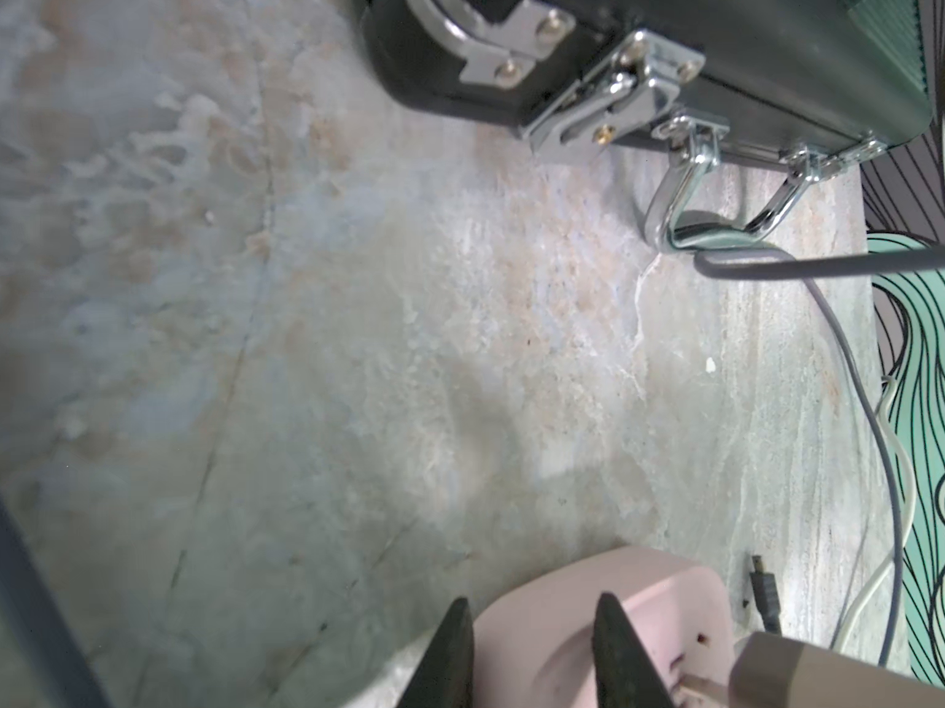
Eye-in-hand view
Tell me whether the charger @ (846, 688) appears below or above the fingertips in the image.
below
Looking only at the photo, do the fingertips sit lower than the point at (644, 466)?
yes
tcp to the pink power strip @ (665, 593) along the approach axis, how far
16 mm
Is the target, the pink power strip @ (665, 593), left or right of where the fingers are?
right
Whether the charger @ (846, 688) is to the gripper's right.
yes
